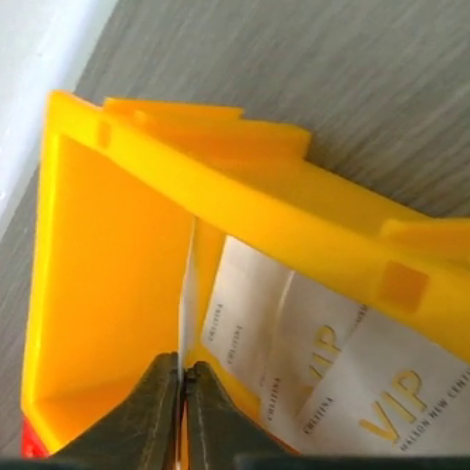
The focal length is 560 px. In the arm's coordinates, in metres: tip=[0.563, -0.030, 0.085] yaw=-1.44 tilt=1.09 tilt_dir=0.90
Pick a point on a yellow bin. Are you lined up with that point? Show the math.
Yellow bin: at (96, 290)
Going straight down, the gripper lands at: (320, 339)
Offset right in the image ≈ -0.054 m
Offset up in the image ≈ 0.014 m
Image right, in the arm's axes = (cos(yaw), sin(yaw)) = (cos(-1.44), sin(-1.44)) = (0.130, -0.991)
Image up, in the arm's axes = (-sin(yaw), cos(yaw)) = (0.991, 0.130)
Move = offset right × image right + offset up × image up = -0.054 × (0.130, -0.991) + 0.014 × (0.991, 0.130) = (0.007, 0.055) m
New position = tip + move = (0.563, -0.030) + (0.007, 0.055) = (0.570, 0.025) m
Distance to move = √(0.007² + 0.055²) = 0.055 m
Lined up (within 0.02 m)? 0.055 ≥ 0.02, so no
